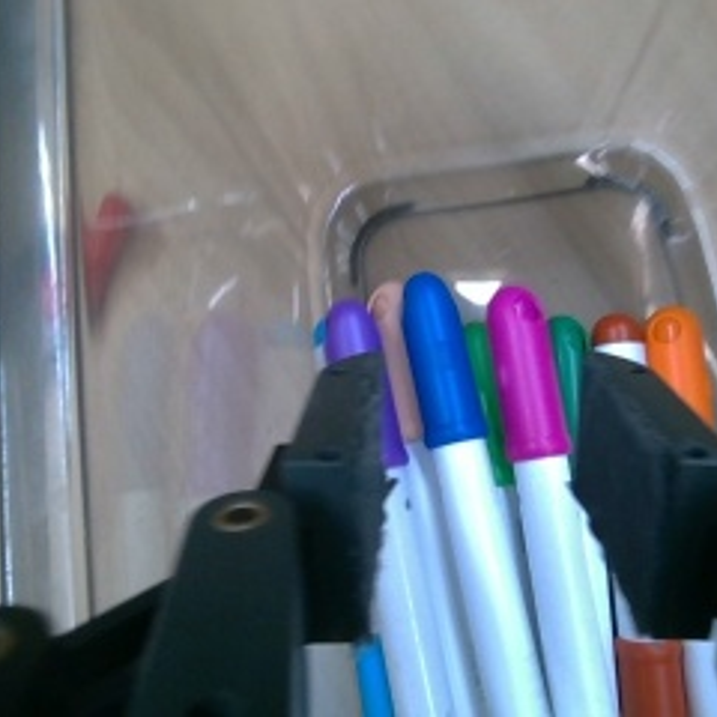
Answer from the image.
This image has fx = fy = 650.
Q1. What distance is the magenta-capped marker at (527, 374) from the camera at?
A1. 17.2 cm

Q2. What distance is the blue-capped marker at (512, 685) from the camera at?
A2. 15.9 cm

